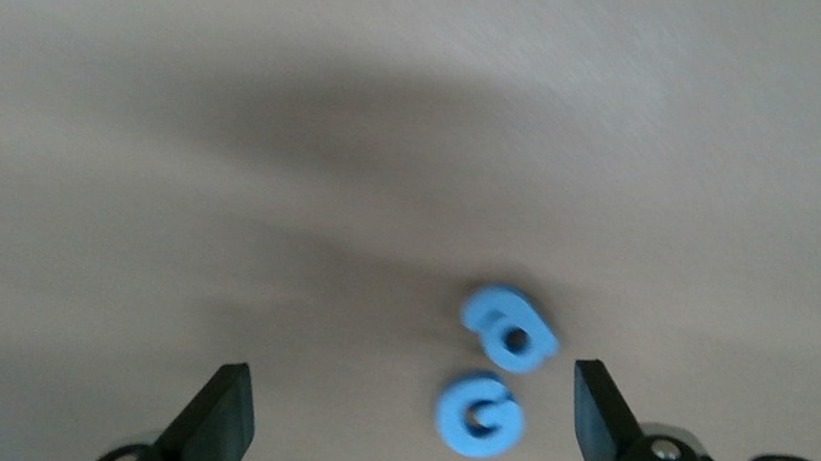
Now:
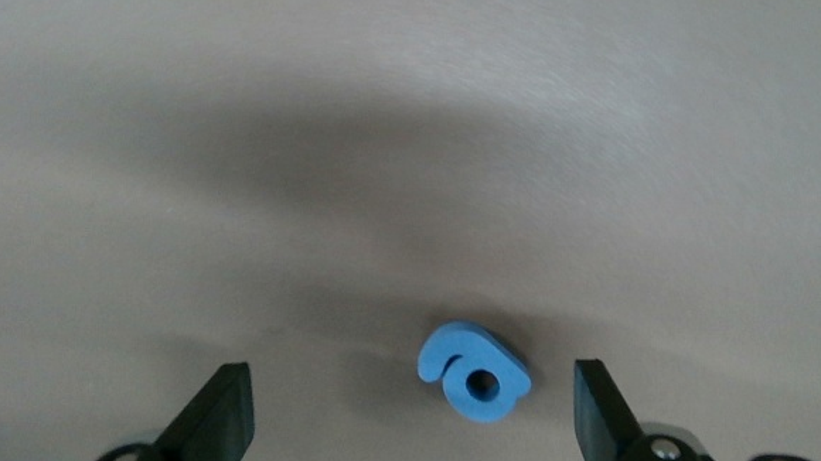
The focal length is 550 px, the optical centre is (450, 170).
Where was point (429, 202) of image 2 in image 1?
[471, 173]
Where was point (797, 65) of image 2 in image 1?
[804, 48]
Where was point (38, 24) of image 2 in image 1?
[132, 19]
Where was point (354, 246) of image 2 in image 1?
[404, 212]
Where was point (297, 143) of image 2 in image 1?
[355, 121]
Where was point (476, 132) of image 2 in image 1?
[512, 110]
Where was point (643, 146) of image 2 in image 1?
[662, 122]
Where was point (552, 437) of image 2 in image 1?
hidden
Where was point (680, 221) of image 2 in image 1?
[696, 189]
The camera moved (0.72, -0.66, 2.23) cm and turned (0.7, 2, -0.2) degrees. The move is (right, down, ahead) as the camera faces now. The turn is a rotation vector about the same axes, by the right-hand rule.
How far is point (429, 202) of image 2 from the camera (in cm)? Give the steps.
Same point in image 1: (471, 173)
Lens distortion: small
Corrected for the turn = (471, 173) rotated by (-0.7, -2, 0.2) degrees = (452, 180)
Shift in x = 452 - 429 = 23 px
Pixels from centre = 452 - 450 = 2 px
Depth = (focal length * move right - pixels from centre * move ahead) / shift = (550 * 0.72 - 2 * 2.23) / 23 = (396 - 4.46) / 23 = 391.54 / 23 = 17.0 cm
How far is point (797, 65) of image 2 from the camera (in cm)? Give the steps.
Same point in image 1: (804, 48)
Lens distortion: small
Corrected for the turn = (804, 48) rotated by (-0.7, -2, 0.2) degrees = (777, 59)
Shift in x = 777 - 797 = -20 px
Pixels from centre = 777 - 450 = 327 px
Depth = (focal length * move right - pixels from centre * move ahead) / shift = (550 * 0.72 - 327 * 2.23) / (-20) = (396 - 729.21) / (-20) = -333.21 / (-20) = 16.7 cm
